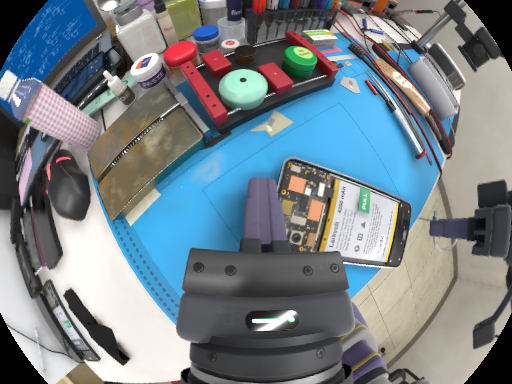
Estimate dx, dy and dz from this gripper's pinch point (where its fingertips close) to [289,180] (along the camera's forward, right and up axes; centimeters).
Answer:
(0.3, 2.2, 0.5)

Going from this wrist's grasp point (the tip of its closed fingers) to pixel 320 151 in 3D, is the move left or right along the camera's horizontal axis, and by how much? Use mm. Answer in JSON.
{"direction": "right", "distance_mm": 54}

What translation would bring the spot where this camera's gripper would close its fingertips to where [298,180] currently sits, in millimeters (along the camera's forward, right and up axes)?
(2, 30, 5)

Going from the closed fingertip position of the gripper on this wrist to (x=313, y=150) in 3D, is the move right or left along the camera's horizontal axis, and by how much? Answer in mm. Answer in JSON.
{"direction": "right", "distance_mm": 47}

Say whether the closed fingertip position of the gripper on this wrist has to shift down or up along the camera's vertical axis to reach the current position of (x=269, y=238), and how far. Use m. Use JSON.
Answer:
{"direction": "down", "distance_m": 0.029}

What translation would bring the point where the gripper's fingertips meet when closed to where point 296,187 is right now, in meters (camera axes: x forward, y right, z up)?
(0.001, 0.028, -0.001)

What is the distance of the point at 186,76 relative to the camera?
0.392ft

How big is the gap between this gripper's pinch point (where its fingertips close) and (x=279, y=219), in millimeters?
41

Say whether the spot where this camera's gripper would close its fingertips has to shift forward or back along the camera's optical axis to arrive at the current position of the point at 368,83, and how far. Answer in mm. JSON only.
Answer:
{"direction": "forward", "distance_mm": 26}

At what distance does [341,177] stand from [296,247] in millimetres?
73

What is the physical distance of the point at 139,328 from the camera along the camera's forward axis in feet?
0.38

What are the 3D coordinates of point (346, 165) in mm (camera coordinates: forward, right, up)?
(144, 85, 25)

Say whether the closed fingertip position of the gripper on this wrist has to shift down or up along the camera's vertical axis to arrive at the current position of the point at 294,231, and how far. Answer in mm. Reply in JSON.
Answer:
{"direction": "down", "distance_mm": 35}

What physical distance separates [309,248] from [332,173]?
0.07m

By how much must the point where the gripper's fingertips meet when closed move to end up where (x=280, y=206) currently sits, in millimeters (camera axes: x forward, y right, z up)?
(-27, 11, -13)

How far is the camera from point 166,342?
115 mm

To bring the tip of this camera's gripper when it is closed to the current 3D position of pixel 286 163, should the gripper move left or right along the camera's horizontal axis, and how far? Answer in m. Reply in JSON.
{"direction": "right", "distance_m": 0.021}

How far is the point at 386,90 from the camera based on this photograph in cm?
16.4

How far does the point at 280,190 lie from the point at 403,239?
0.15 metres

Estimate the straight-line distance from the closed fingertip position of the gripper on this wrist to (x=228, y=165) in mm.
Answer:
32
